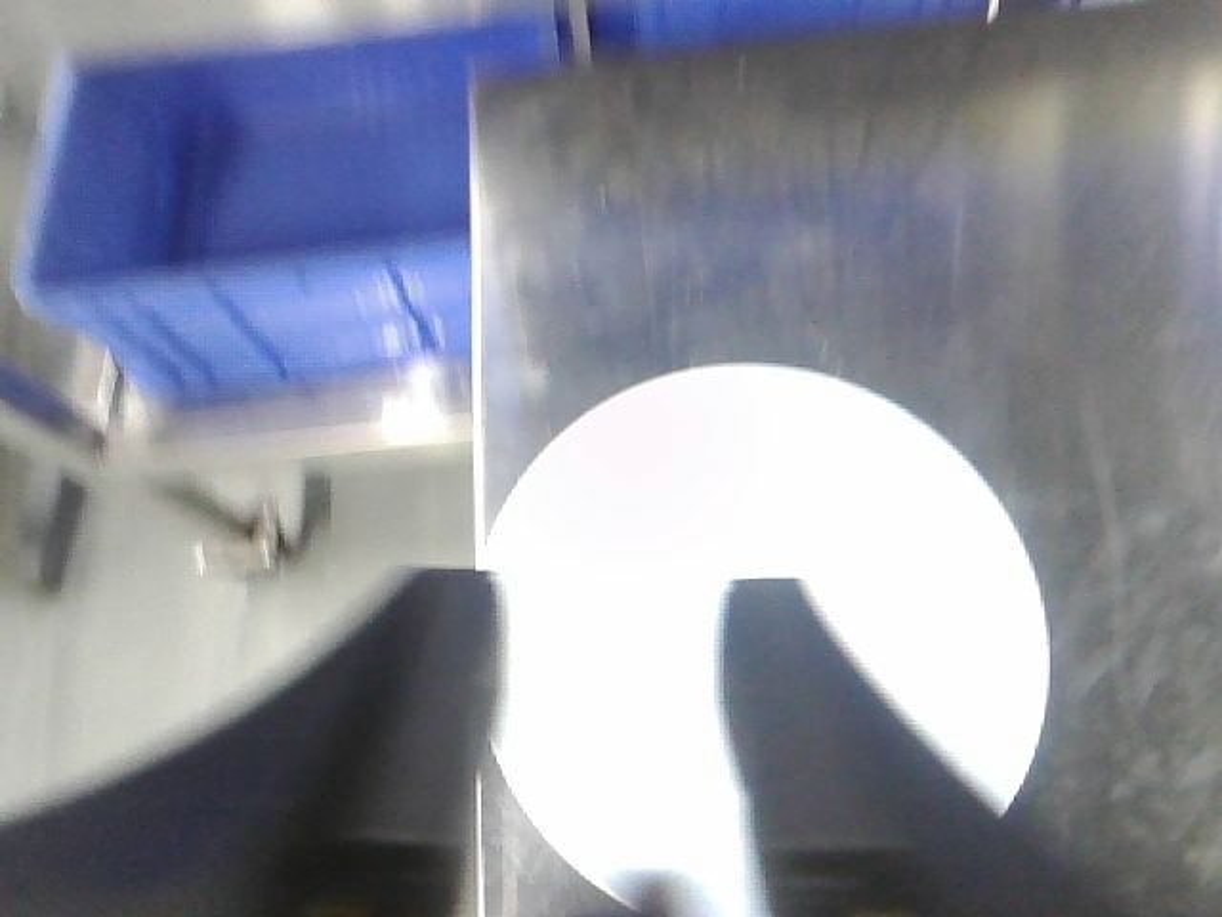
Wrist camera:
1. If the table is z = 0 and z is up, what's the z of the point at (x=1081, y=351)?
0mm
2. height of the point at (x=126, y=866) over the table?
273mm
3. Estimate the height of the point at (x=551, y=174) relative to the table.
0mm
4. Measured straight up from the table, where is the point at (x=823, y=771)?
248mm
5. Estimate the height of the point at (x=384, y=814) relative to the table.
253mm
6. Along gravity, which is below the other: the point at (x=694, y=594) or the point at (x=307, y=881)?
The point at (x=694, y=594)
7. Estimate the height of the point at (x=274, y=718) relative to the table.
255mm
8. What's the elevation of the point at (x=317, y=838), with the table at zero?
262mm
